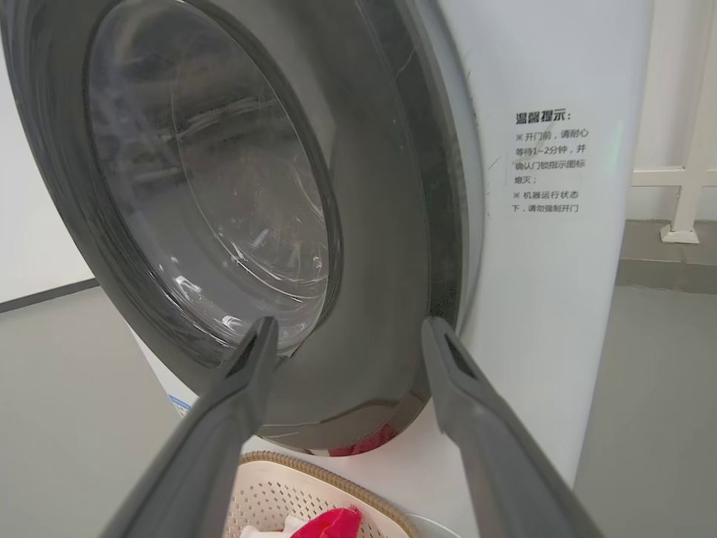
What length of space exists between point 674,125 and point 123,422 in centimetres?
155.1

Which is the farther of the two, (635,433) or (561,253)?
(635,433)

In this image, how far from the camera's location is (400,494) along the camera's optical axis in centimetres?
39.5

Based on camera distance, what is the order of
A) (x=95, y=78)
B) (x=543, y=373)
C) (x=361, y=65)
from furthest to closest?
(x=95, y=78), (x=543, y=373), (x=361, y=65)

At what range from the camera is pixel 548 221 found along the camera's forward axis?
20.8 cm

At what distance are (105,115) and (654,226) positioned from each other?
4.296 ft

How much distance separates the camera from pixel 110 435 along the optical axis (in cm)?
77.7

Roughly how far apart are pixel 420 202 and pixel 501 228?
0.241ft

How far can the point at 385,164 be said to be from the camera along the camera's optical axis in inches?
7.01

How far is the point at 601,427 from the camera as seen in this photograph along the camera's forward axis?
60.8cm

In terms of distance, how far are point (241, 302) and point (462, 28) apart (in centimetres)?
33.9

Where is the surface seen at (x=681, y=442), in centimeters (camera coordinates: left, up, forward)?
(-50.8, -27.2, 56.0)

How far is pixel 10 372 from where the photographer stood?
1077 millimetres

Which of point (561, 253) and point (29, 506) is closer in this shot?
point (561, 253)

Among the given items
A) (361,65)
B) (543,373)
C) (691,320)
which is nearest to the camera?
(361,65)

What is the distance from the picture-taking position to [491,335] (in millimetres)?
256

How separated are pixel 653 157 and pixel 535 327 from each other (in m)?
1.081

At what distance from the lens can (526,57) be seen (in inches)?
7.19

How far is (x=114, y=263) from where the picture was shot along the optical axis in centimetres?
42.9

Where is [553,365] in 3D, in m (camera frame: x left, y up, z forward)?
(-0.129, -0.064, 0.243)

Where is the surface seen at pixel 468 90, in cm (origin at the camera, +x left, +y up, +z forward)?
(-5.7, 9.3, 20.1)

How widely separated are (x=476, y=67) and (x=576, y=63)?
4.5 centimetres

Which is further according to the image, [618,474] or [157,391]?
[157,391]
